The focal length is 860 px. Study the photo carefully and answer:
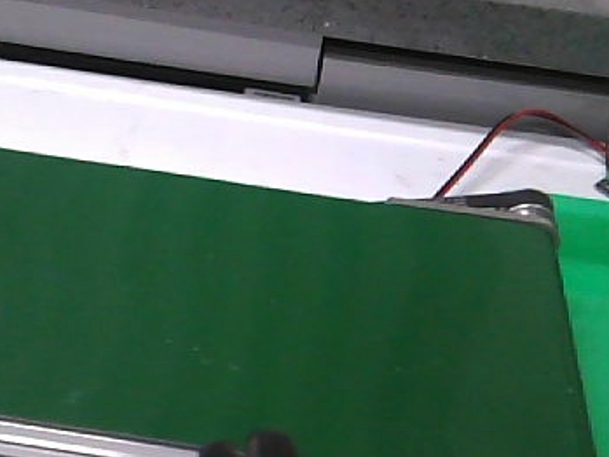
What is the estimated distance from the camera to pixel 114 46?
1.861 feet

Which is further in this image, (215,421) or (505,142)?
(505,142)

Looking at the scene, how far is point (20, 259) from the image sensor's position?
34.3 cm

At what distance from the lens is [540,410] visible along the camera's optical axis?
320mm

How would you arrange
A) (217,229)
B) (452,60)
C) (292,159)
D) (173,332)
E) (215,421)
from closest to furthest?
(215,421), (173,332), (217,229), (292,159), (452,60)

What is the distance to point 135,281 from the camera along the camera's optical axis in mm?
342

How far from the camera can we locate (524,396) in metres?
0.32

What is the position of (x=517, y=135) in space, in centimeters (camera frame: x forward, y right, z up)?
(57.5, 13.7, 6.0)

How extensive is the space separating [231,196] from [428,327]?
108 millimetres

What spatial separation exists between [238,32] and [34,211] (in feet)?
0.77

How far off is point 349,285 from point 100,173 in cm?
12.6

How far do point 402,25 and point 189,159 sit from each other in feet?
0.49

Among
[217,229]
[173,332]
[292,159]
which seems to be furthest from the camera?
[292,159]

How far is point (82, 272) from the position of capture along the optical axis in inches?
13.47

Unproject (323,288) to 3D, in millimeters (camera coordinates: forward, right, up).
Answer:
(354, 8, -25)

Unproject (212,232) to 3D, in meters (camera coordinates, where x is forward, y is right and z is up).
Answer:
(0.370, -0.040, -0.002)

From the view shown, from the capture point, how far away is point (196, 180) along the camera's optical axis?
393mm

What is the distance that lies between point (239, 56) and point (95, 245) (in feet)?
0.81

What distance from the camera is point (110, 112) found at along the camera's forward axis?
0.54 m

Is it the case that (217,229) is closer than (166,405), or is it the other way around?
(166,405)

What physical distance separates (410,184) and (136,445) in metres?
0.28

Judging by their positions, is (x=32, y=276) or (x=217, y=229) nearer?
(x=32, y=276)

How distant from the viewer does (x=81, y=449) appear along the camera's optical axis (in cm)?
28.8
